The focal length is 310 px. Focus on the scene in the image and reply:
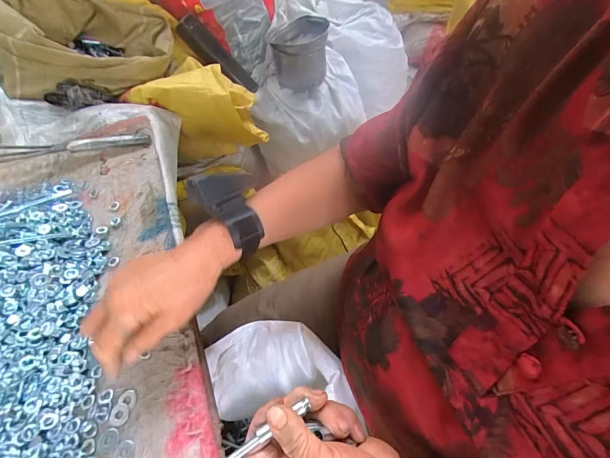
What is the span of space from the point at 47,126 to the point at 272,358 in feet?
1.79

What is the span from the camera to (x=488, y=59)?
20.4 centimetres

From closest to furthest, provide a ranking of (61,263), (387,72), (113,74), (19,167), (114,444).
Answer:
(114,444) → (61,263) → (19,167) → (113,74) → (387,72)

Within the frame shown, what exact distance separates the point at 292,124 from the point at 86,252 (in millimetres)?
534

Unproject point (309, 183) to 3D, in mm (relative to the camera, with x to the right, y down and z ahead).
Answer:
(5, -51, 350)

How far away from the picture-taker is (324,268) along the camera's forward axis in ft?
1.77

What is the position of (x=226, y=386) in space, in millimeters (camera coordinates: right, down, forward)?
(-105, 212, 440)

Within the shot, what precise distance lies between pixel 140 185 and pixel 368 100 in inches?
35.17

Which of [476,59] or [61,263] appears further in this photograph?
[61,263]

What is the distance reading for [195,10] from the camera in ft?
2.46

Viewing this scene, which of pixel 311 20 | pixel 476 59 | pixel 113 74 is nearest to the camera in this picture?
pixel 476 59

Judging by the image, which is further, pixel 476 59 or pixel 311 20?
pixel 311 20

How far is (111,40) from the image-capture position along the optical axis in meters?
0.66

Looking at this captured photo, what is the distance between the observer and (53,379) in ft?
1.10

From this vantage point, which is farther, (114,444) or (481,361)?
(114,444)

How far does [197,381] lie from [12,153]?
0.44 m

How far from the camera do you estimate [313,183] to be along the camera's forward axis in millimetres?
351

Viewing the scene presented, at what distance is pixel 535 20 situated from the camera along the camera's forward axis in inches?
6.95

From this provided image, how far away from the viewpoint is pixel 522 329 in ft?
0.64

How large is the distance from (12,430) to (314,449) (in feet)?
0.94

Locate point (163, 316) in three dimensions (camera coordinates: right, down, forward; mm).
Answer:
(-125, 77, 286)

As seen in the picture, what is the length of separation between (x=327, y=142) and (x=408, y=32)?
3.367 ft

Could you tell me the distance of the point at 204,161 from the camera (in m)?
0.74
